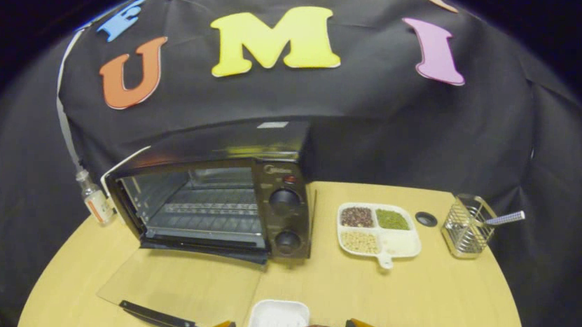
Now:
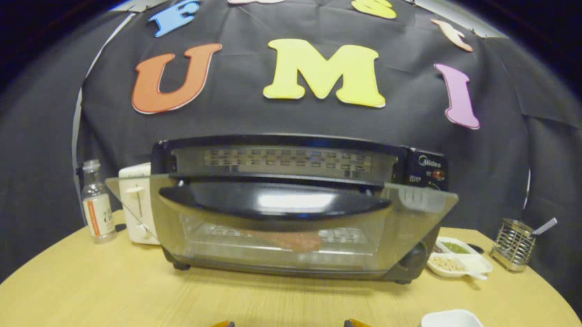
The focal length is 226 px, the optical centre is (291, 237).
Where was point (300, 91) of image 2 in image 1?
[247, 64]
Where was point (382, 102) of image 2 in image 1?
[336, 61]
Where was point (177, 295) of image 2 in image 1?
[147, 264]
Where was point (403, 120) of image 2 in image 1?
[363, 77]
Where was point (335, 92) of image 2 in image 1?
[283, 59]
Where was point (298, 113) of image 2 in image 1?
[250, 86]
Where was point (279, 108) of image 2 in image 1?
[231, 84]
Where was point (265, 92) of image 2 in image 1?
[214, 72]
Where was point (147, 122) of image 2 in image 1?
[124, 116]
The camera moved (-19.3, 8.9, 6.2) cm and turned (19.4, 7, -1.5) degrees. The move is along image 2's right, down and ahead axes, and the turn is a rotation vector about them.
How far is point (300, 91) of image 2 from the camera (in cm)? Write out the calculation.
Match in image 1: (247, 64)
Lens distortion: too large to triangulate
Estimated depth ≈ 50.0 cm
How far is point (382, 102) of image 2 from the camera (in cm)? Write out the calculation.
Match in image 1: (336, 61)
Lens distortion: too large to triangulate
Estimated depth ≈ 50.2 cm
